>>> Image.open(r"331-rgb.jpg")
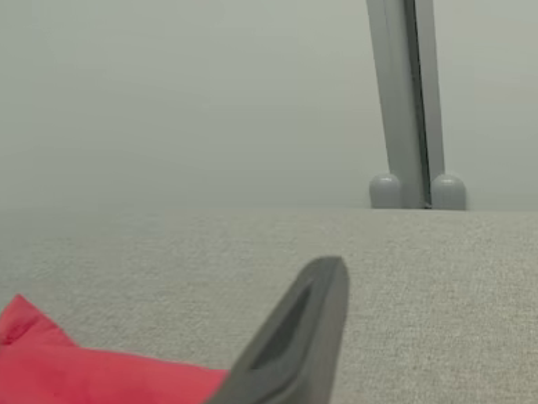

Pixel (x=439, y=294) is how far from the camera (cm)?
Depth: 34.5 cm.

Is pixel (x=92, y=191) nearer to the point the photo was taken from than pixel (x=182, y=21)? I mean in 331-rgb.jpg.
No

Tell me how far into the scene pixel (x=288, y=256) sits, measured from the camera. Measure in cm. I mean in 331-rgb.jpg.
Roughly 41.6 cm from the viewpoint.

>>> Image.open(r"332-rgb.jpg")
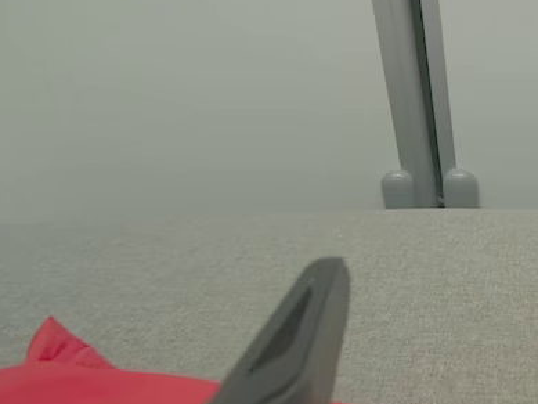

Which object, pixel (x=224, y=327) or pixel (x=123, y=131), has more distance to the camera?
Pixel (x=123, y=131) is further.

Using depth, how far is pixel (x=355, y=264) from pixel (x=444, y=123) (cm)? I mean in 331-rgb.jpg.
Roughly 39.4 cm.

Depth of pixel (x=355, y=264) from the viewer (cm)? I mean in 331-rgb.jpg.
Somewhere near 39.0 cm.

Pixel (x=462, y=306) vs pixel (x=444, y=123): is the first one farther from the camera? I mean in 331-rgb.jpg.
No

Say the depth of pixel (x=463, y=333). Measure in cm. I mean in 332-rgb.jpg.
That's 31.3 cm.

